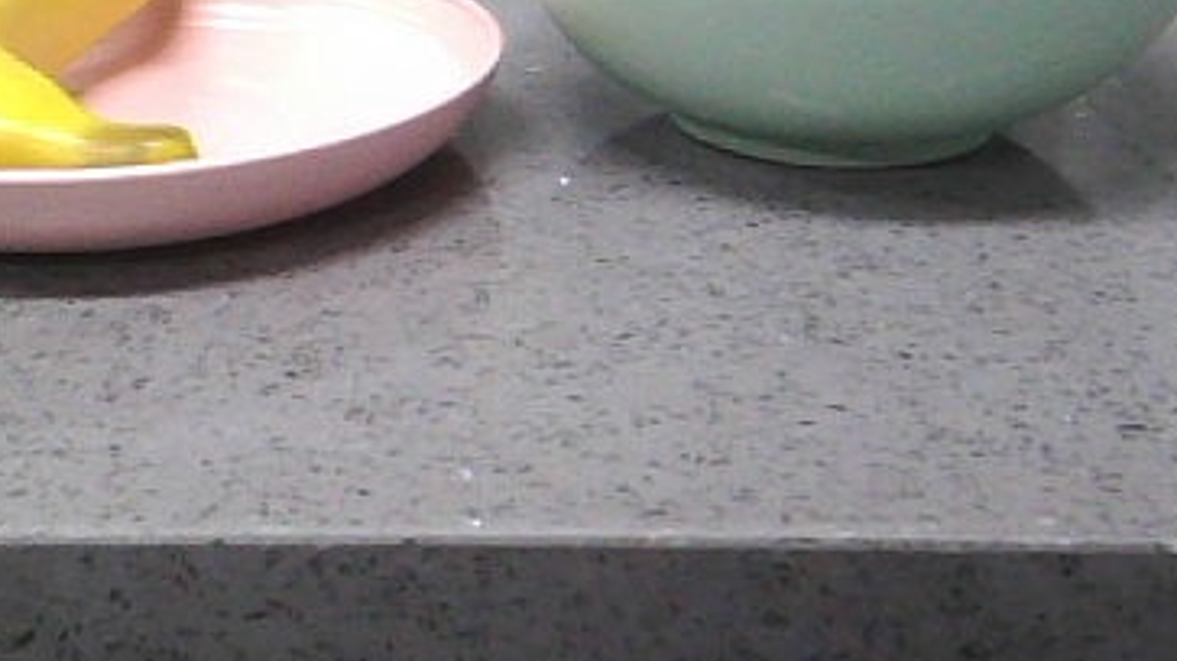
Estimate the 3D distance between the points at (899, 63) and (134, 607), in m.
0.194
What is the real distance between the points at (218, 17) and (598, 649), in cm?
28.9
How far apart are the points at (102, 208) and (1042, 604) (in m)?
0.189
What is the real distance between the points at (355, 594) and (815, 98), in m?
0.162
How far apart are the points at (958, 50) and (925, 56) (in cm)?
0.7
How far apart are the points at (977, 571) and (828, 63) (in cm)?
13.0
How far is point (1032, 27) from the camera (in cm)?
34.0
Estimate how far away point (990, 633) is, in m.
0.258
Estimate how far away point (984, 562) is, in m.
0.252
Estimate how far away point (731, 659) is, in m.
0.260
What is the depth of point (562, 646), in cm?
25.9
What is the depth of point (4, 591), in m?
0.255
